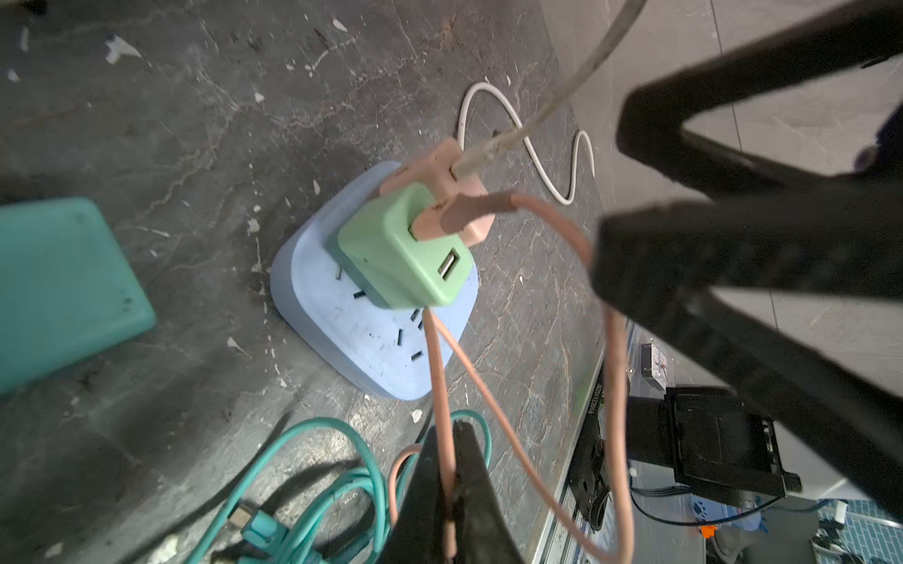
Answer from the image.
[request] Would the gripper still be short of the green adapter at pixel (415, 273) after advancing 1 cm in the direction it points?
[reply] yes
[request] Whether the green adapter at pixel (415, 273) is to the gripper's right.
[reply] no
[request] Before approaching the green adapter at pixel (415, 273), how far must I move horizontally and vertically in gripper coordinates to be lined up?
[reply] left by 1.1 cm, then up by 4.0 cm
